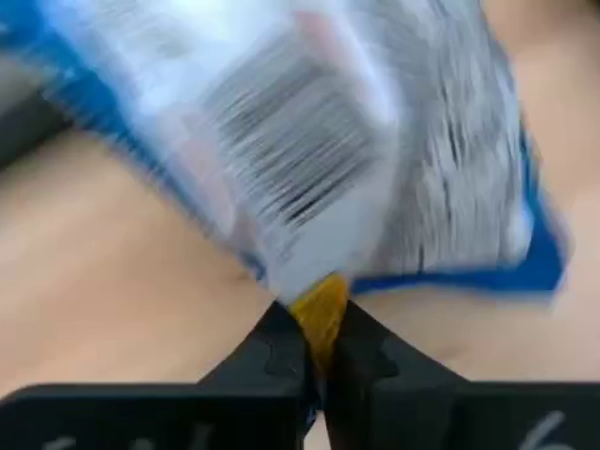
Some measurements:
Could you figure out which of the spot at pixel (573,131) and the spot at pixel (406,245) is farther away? the spot at pixel (573,131)
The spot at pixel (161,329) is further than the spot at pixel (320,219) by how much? Approximately 6.3 centimetres.
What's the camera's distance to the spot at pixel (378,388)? Close to 5.8 centimetres.
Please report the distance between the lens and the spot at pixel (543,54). Estimated at 14.3 centimetres.
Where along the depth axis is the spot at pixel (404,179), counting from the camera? Maybe 8.4 centimetres.
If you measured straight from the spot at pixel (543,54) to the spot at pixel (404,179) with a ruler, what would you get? About 9.9 centimetres.
